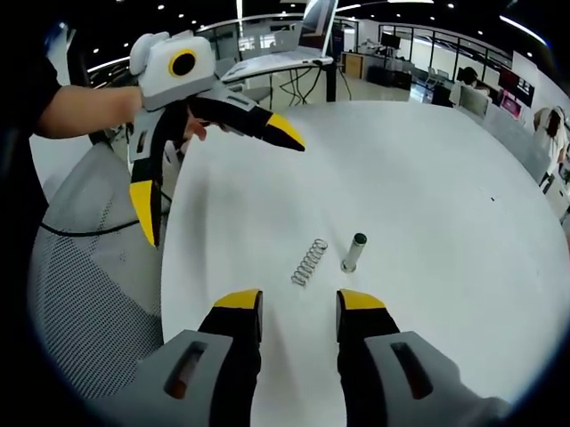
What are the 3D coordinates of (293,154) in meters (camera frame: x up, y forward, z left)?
(0.100, 0.326, -0.001)

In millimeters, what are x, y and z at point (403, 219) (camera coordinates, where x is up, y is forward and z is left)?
(-12, 220, -148)

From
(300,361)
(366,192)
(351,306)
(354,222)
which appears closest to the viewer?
(351,306)

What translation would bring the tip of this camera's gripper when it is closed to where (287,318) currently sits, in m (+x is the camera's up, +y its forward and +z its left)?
(-0.041, 0.032, 0.009)

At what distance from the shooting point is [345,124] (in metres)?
0.41

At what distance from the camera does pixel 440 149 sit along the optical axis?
0.34 meters

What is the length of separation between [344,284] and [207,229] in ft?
0.59

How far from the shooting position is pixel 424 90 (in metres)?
3.25

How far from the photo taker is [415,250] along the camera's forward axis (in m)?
0.19

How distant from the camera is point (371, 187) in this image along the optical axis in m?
0.26

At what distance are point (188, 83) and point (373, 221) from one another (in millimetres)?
248

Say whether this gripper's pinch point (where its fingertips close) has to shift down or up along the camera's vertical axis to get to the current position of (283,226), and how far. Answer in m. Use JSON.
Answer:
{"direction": "up", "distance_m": 0.042}

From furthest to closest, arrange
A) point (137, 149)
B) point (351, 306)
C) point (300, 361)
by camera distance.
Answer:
point (300, 361) > point (137, 149) > point (351, 306)

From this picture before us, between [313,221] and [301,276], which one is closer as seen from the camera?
[301,276]

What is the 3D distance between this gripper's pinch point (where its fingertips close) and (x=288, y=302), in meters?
0.05

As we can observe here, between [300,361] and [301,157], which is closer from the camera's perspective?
[300,361]

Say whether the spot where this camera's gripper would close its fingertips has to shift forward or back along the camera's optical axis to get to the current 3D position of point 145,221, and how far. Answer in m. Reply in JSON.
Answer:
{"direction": "back", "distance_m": 0.023}

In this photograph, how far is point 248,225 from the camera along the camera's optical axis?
23.2cm

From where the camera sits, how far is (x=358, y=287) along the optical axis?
0.17 m

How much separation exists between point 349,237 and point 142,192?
0.21 m

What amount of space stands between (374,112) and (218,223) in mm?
506

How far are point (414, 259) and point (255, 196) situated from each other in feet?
0.74

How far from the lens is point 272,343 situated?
0.14 meters

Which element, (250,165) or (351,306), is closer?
(351,306)

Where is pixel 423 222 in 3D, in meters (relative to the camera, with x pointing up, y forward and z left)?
(-0.017, 0.213, -0.179)

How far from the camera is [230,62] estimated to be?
4.880ft

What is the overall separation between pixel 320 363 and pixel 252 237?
157mm
